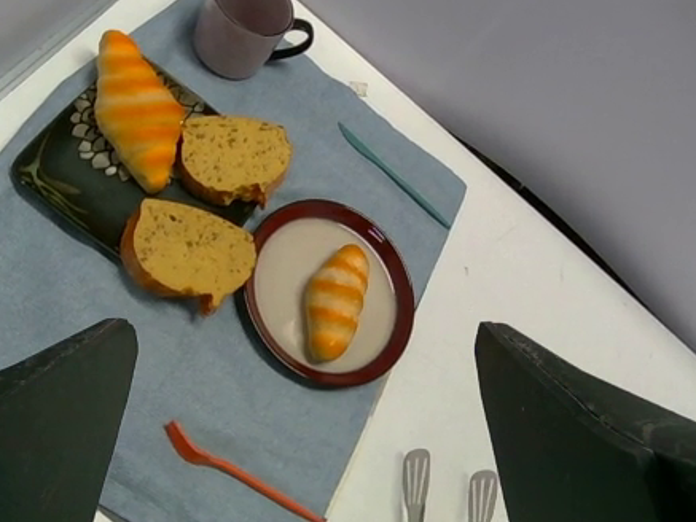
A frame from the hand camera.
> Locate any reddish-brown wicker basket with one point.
This photo doesn't show any reddish-brown wicker basket.
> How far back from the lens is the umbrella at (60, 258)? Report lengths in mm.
I'd need a view that shows the umbrella, and this one doesn't.
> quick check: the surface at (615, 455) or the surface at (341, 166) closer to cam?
The surface at (615, 455).
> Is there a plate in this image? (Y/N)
Y.
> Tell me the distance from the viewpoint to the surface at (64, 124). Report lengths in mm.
~565 millimetres.
